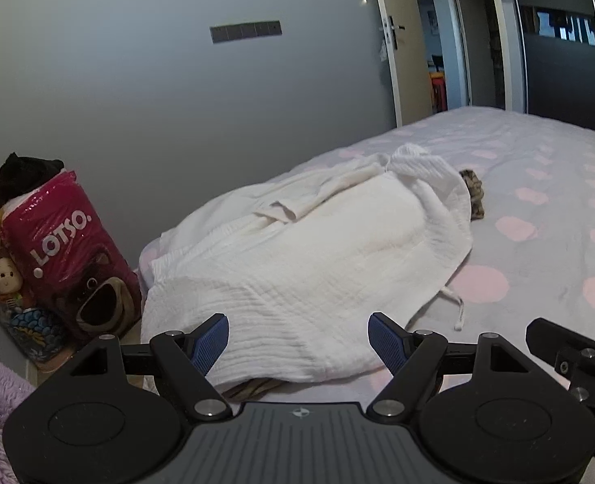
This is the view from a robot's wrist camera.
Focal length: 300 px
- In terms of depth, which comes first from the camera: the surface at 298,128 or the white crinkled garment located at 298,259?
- the white crinkled garment located at 298,259
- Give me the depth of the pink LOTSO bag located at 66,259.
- 80.9 cm
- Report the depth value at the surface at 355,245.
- 32.1 cm
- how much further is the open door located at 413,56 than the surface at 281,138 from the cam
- 24.5 cm
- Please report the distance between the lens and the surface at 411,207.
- 36.0 cm
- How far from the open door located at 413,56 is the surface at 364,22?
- 50.4 cm
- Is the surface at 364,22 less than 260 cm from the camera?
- yes
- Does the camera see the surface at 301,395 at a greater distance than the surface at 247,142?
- no
